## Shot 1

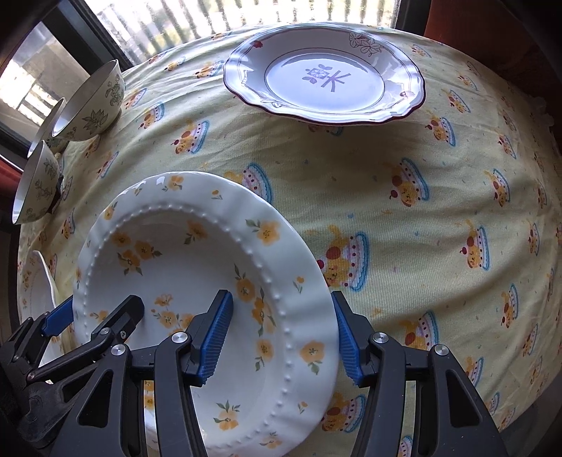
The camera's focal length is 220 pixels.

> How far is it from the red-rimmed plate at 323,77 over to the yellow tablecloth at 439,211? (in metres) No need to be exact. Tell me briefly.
0.16 m
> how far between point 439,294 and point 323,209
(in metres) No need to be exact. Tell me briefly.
I'd say 0.10 m.
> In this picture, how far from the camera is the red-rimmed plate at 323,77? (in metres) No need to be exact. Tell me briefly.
Depth: 0.16 m.
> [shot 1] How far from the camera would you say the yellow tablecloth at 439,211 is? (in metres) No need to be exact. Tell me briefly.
I'd say 0.13 m.
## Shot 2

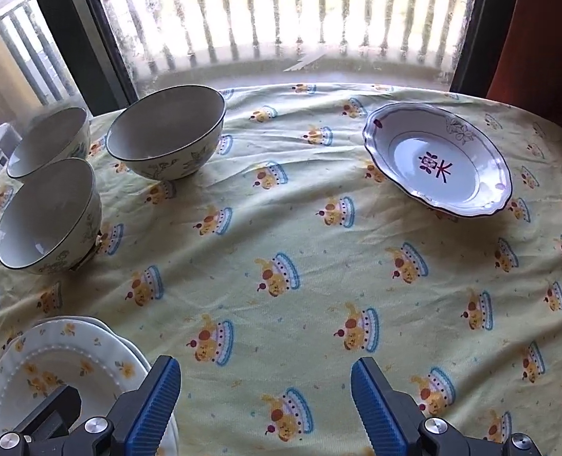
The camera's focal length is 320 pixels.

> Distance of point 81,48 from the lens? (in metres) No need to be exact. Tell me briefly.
The depth is 0.43 m.
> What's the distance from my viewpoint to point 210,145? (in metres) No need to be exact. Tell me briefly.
Close to 0.29 m.
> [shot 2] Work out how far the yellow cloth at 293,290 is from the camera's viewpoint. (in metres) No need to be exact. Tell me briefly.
Depth: 0.26 m.
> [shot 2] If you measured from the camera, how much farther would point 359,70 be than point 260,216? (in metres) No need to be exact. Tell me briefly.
By about 0.32 m.
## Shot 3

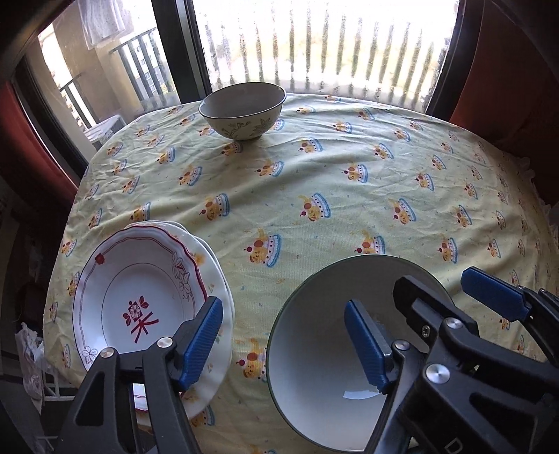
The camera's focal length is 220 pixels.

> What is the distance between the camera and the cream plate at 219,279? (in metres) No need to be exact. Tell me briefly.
Maybe 0.17 m.
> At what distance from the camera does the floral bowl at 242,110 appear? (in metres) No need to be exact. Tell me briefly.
Its depth is about 0.29 m.
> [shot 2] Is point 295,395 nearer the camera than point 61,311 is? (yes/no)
Yes
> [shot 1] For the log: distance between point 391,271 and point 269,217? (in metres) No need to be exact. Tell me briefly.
0.09 m
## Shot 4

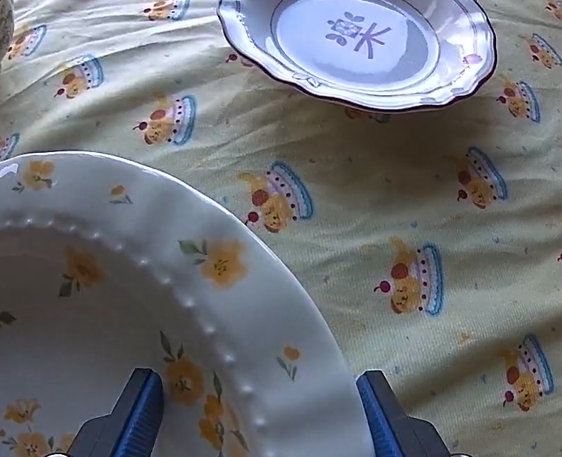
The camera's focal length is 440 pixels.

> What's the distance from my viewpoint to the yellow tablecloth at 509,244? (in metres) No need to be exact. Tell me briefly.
Maybe 0.22 m.
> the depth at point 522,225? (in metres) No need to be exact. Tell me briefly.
That's 0.23 m.
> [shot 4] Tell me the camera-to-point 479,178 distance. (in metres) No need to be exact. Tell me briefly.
Close to 0.24 m.
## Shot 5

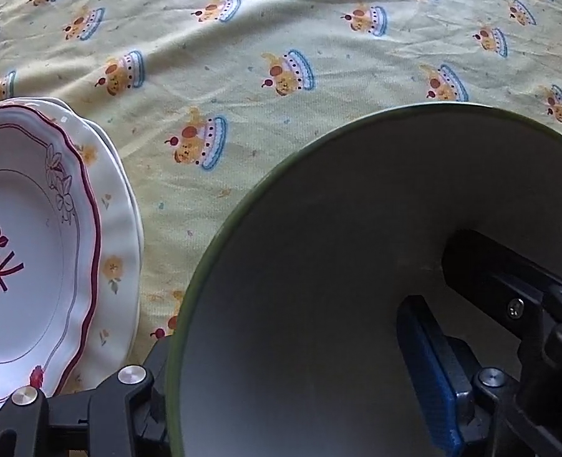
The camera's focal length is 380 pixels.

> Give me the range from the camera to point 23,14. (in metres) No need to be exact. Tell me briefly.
Estimated at 0.26 m.
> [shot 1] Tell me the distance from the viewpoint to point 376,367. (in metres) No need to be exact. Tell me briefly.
Its depth is about 0.07 m.
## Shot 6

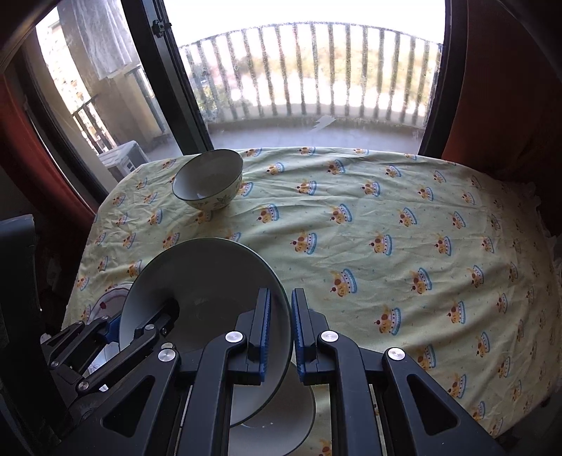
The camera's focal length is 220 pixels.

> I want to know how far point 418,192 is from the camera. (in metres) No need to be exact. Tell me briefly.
The depth is 0.34 m.
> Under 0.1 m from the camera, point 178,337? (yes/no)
No
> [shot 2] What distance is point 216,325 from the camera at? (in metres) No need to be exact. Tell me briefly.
The depth is 0.24 m.
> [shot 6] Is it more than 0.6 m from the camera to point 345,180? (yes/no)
No
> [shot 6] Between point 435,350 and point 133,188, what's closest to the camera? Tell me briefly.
point 435,350
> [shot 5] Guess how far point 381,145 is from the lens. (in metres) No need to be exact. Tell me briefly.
Close to 0.09 m.
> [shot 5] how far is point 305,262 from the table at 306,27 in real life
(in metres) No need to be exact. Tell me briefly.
Roughly 0.23 m.
